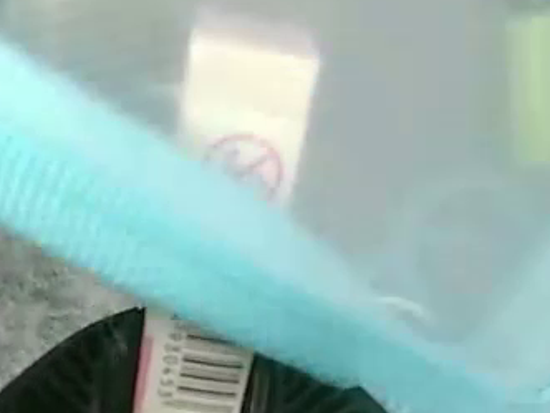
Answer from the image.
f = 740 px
Where along the depth axis is the pouch wall near <360, 15>, counting from the camera, in m? Digits only.
=> 0.172
From this vantage point, how far off is the white barcoded tag near <189, 382>, in m? Digits only.
=> 0.117
Let me know the depth of the spot at pixel <443, 48>. I need it in m. Digits only.
=> 0.176
